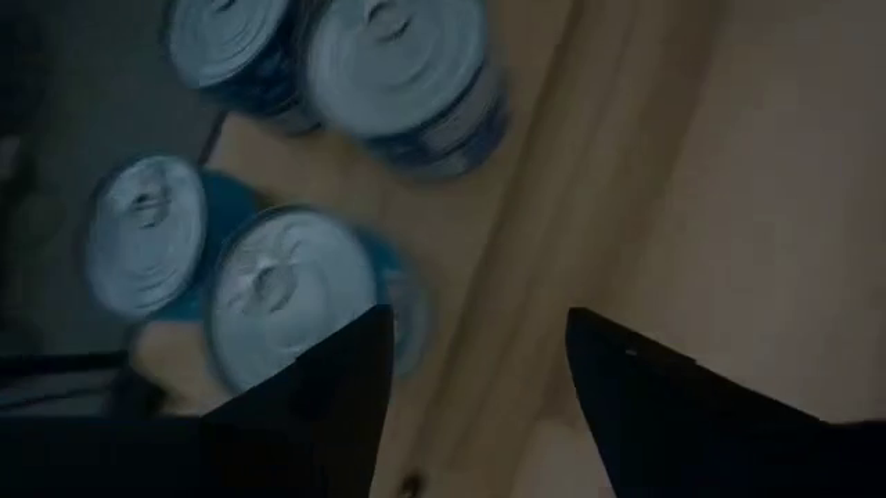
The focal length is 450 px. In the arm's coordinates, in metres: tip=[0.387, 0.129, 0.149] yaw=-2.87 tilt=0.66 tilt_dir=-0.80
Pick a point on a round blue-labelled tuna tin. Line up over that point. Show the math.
Round blue-labelled tuna tin: at (404, 76)
Spot straight below the gripper: (560, 342)
Offset right in the image ≈ -0.039 m
Offset up in the image ≈ 0.100 m
Image right, in the arm's axes = (cos(yaw), sin(yaw)) = (cos(-2.87), sin(-2.87)) = (-0.963, -0.268)
Image up, in the arm's axes = (-sin(yaw), cos(yaw)) = (0.268, -0.963)
Move = offset right × image right + offset up × image up = -0.039 × (-0.963, -0.268) + 0.100 × (0.268, -0.963) = (0.064, -0.086) m
New position = tip + move = (0.387, 0.129) + (0.064, -0.086) = (0.451, 0.043) m
Distance to move = √(0.064² + (-0.086)²) = 0.107 m
Lined up before moving (within 0.02 m)? 0.107 ≥ 0.02, so no
